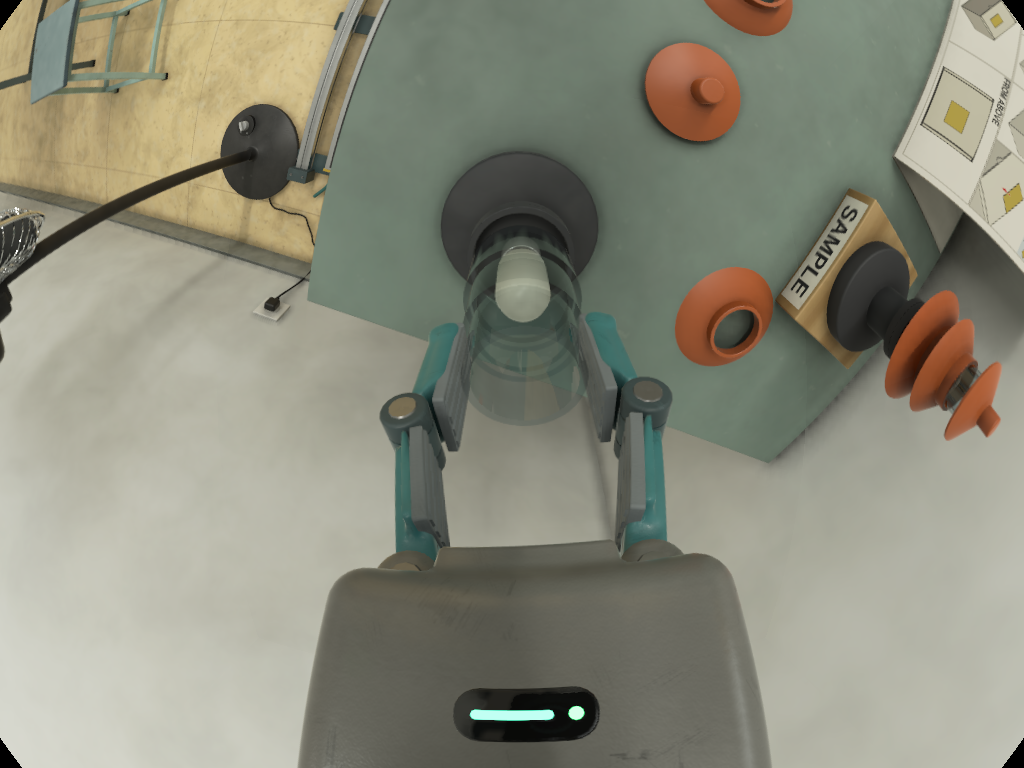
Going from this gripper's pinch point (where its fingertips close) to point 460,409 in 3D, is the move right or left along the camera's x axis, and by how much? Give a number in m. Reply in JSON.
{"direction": "left", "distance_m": 0.022}

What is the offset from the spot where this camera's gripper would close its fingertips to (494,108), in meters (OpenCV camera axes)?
(-0.017, -0.190, 0.082)

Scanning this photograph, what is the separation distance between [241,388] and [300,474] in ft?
0.861

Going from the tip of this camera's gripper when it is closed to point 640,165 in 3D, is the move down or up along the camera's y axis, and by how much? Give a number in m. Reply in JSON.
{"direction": "up", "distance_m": 0.160}

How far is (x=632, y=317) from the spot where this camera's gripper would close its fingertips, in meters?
0.228

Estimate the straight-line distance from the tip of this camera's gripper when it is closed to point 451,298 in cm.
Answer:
20.5

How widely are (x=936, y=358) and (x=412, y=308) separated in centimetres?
44.7

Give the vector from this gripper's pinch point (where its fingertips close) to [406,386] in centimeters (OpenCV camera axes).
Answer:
(-27.0, 1.3, 78.2)

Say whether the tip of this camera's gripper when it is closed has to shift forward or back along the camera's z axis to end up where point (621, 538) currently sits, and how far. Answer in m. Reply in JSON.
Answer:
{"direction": "back", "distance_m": 0.052}

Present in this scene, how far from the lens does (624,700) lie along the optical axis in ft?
0.116

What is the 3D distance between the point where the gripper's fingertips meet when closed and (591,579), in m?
0.093

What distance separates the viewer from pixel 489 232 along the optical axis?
0.705 feet

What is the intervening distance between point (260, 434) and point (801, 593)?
3.181 feet

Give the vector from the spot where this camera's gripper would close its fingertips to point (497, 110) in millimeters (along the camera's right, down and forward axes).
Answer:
(-15, -189, 83)

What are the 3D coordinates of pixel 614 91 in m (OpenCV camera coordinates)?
(0.074, -0.211, 0.206)

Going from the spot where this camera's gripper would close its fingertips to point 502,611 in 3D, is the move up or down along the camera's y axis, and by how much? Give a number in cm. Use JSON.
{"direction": "down", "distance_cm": 4.0}

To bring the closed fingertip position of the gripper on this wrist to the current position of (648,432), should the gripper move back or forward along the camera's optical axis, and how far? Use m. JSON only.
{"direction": "back", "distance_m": 0.046}

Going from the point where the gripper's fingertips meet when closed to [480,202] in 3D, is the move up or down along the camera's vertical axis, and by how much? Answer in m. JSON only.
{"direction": "up", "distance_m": 0.122}

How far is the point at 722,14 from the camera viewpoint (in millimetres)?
149

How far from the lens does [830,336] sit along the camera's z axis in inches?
11.31
